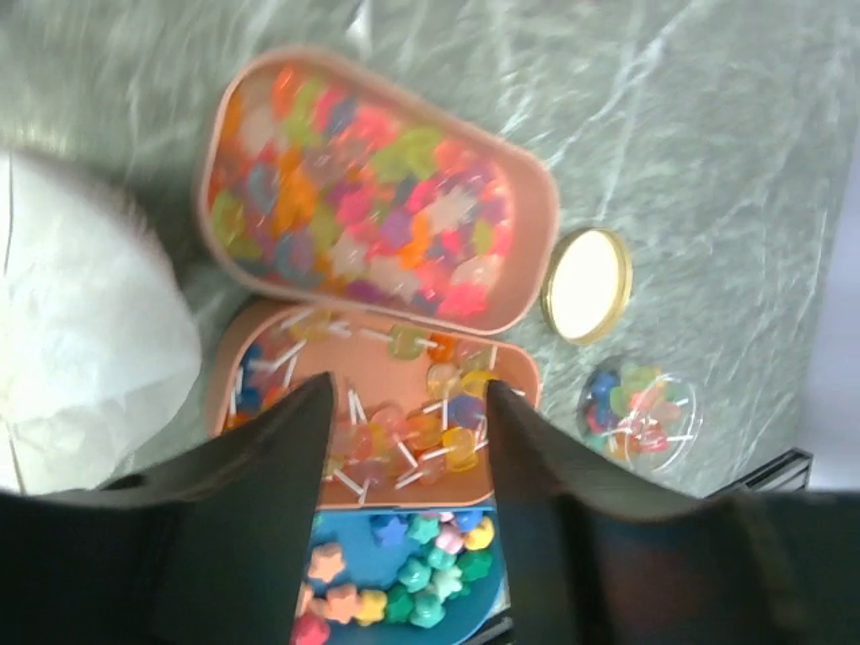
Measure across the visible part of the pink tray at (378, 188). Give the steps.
True size ≈ 10.2 cm
Edges: (348, 302), (410, 95)
Size in the image = √((410 - 348)² + (302 - 95)²) = 216 px
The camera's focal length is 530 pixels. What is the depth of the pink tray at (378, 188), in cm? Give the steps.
Distance from the camera = focal length × true size / size in the image = 530 × 10.2 / 216 = 25.0 cm
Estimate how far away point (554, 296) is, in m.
0.372
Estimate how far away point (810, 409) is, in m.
0.698
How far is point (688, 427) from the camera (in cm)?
52.4
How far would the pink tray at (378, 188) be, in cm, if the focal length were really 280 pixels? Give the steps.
Distance from the camera = focal length × true size / size in the image = 280 × 10.2 / 216 = 13.2 cm
